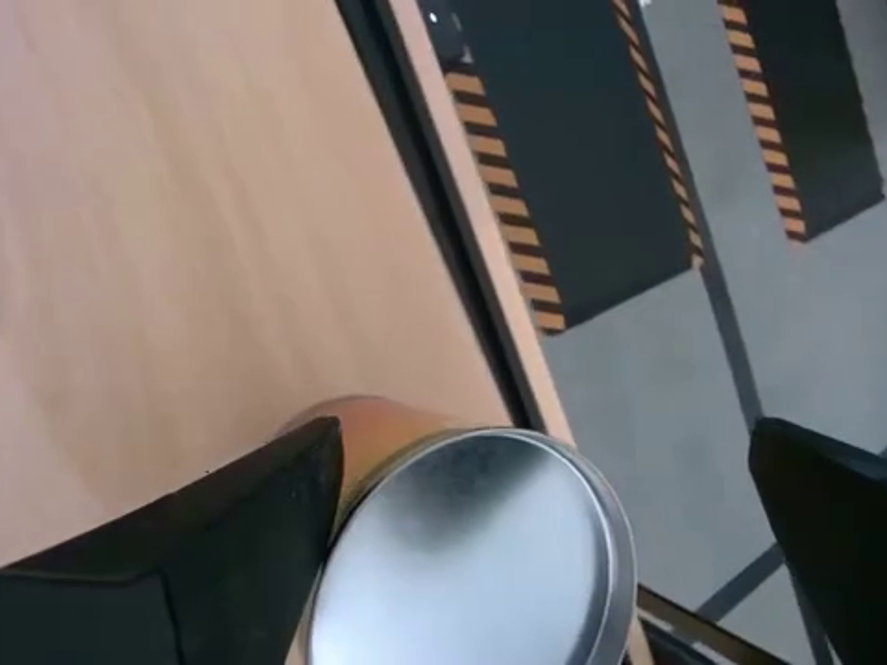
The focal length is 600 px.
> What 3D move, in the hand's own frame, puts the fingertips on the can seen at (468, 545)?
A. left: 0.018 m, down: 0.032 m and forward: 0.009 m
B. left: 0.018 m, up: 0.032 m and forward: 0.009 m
A
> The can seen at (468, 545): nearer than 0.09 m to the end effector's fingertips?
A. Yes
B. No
A
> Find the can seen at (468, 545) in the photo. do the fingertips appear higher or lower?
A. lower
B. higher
B
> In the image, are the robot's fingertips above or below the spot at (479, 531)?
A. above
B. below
A
